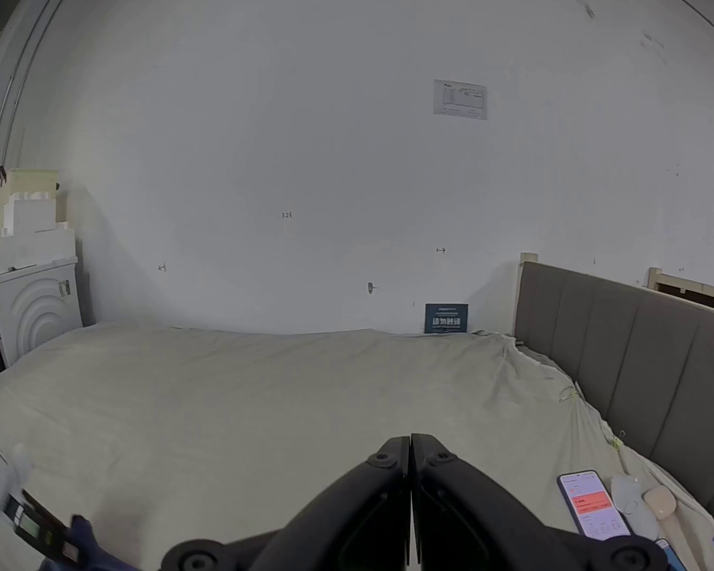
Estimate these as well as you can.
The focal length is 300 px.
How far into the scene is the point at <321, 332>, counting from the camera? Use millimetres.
1193 mm.

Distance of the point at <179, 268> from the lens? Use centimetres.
126.7 cm.

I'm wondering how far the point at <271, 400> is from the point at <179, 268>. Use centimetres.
92.4 cm.

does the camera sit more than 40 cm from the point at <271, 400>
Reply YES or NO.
YES.

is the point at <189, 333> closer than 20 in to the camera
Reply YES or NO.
NO.

